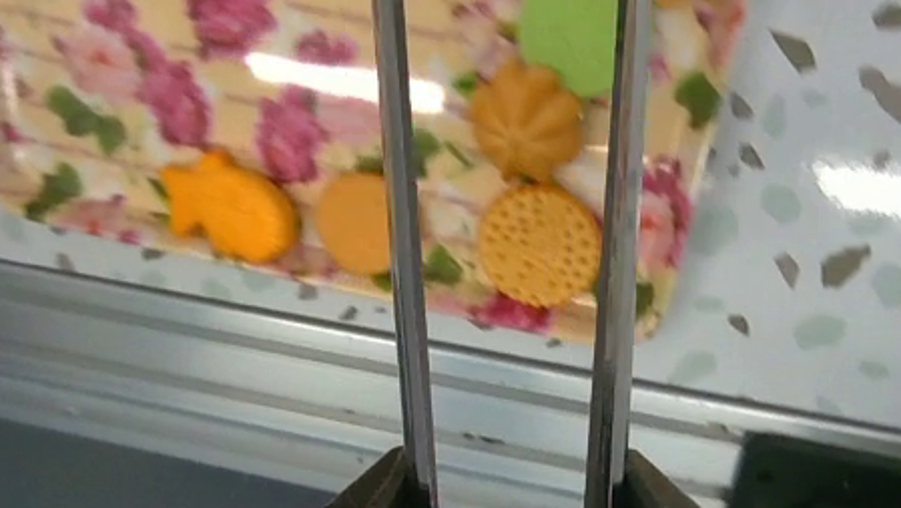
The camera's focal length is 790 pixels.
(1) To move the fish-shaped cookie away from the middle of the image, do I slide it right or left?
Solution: left
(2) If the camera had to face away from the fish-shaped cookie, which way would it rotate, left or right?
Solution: right
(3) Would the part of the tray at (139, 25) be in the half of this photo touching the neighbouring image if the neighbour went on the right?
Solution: no
